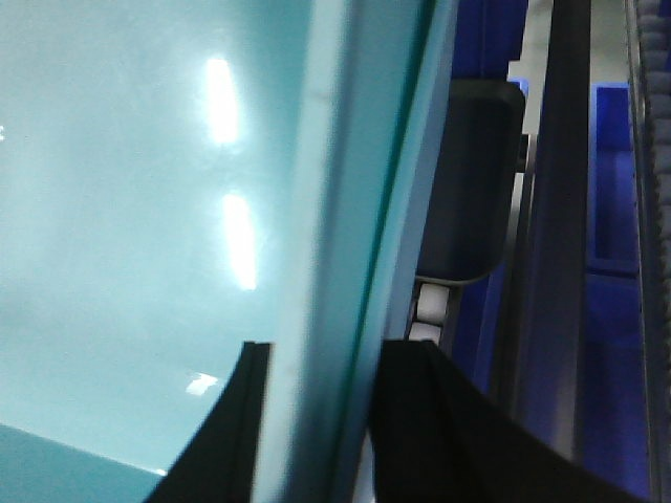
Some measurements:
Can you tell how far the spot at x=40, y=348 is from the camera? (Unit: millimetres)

Somewhere near 214 mm.

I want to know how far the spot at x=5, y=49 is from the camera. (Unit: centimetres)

Maybe 21.5 cm.

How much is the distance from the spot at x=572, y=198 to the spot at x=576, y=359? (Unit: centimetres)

Approximately 12.8 cm.

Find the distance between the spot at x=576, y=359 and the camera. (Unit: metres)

That's 0.324 m.

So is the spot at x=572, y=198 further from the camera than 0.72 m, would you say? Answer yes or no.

No

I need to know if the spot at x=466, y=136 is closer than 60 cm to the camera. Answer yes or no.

Yes

